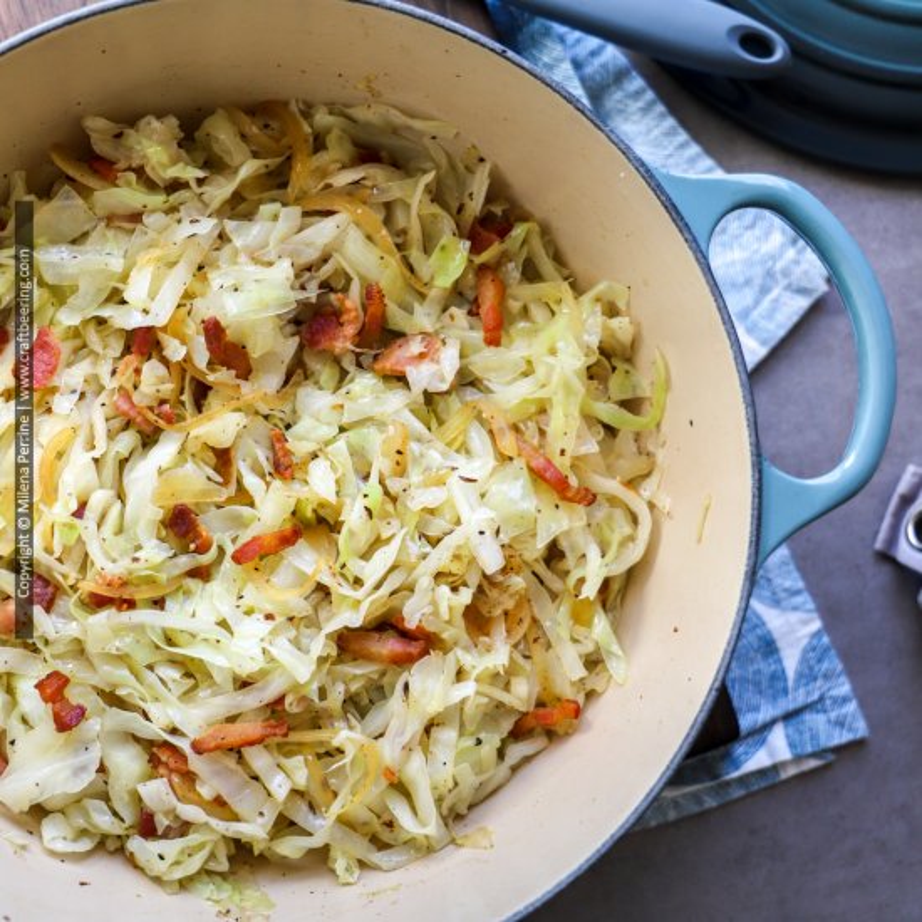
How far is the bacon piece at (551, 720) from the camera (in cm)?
58.9
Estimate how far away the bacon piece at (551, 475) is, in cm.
58.0
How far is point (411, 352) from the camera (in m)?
0.587
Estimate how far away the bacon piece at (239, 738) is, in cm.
56.3
